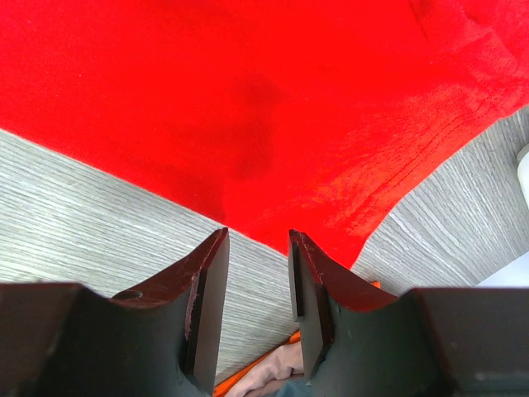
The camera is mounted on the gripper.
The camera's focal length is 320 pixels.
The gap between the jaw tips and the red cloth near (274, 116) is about 5.4 centimetres.
